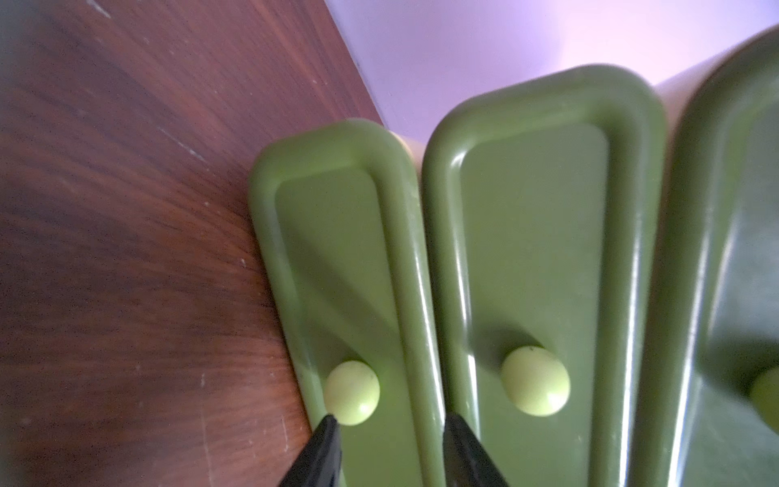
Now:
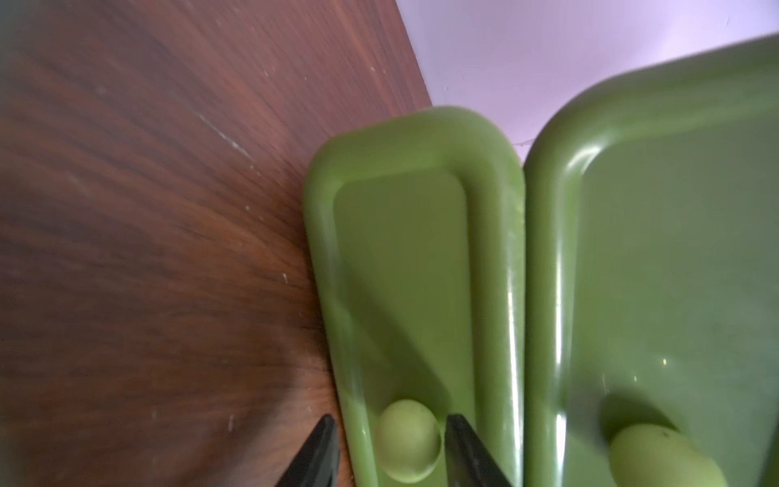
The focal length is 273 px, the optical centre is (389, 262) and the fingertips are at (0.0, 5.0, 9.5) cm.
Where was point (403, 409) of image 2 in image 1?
[345, 368]
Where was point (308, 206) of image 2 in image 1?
[253, 202]
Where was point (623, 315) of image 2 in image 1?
[500, 268]
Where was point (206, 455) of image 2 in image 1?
[183, 404]
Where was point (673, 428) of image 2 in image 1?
[539, 345]
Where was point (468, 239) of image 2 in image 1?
[383, 218]
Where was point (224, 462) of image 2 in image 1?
[199, 411]
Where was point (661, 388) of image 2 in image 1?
[533, 320]
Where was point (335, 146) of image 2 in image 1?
[273, 152]
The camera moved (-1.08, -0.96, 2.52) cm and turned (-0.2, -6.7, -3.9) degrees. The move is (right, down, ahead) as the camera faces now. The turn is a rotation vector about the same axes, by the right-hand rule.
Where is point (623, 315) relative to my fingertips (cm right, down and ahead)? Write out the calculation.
Match in image 1: (500, 268)
Lens distortion: small
Corrected for the turn = (500, 268) rotated by (0.2, 6.7, 3.9) degrees = (539, 276)
Parallax in x = 539 - 623 = -84 px
Pixels from centre = 539 - 389 = 150 px
Depth = (focal length · move right - pixels from centre · move ahead) / parallax = (273 · (-1.08) - 150 · 2.52) / (-84) = (-294.84 - 378) / (-84) = -672.84 / (-84) = 8.0 cm
Right of the camera ≈ 6.9 cm
Down from the camera ≈ 1.4 cm
Offset = (right, down, depth) - fingertips = (6.9, 1.4, 8.0) - (0.0, 5.0, 9.5) = (6.9, -3.6, -1.5) cm
If I closed now, would that point be between the fingertips? no
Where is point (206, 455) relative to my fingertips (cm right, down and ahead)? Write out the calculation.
Match in image 1: (183, 404)
Lens distortion: small
Corrected for the turn = (183, 404) rotated by (0.2, 6.7, 3.9) degrees = (221, 380)
Parallax in y = 380 - 455 = -75 px
Pixels from centre = 380 - 262 = 118 px
Depth = (focal length · move down - pixels from centre · move ahead) / parallax = (273 · (-0.96) - 118 · 2.52) / (-75) = (-262.08 - 297.36) / (-75) = -559.44 / (-75) = 7.5 cm
Right of the camera ≈ -5.0 cm
Down from the camera ≈ 4.9 cm
Offset = (right, down, depth) - fingertips = (-5.0, 4.9, 7.5) - (0.0, 5.0, 9.5) = (-5.0, -0.1, -2.0) cm
If I closed now, would that point be between the fingertips? no
